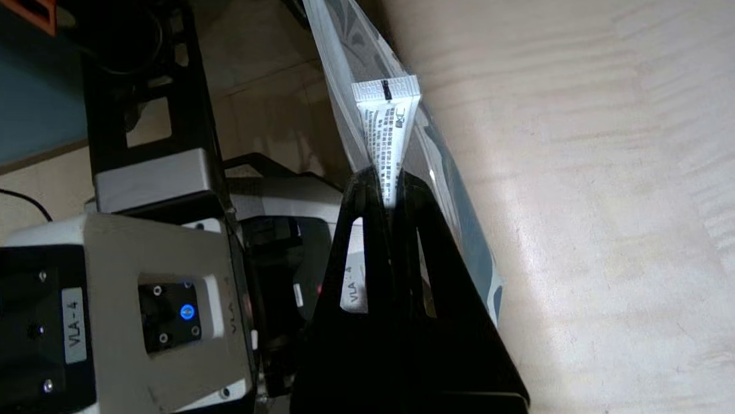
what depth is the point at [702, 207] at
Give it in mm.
255 millimeters.
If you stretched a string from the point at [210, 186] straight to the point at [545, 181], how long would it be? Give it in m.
0.364 meters.
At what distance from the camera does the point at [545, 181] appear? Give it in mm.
268 millimeters.
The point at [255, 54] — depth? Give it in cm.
120.5 centimeters.
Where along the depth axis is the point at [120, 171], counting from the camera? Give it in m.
0.498 meters.
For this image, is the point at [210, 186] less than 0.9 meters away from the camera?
Yes.
